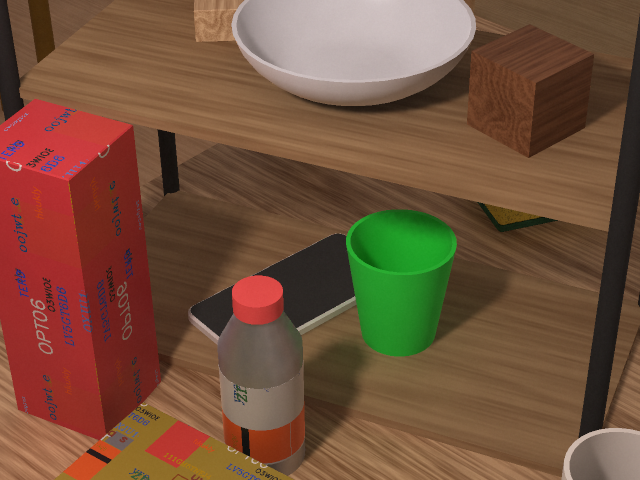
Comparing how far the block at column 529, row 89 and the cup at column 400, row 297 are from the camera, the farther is the cup.
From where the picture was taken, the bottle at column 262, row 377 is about 79 centimetres away.
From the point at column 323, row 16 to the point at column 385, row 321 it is 21 centimetres.
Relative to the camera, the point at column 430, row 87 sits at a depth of 84 centimetres.
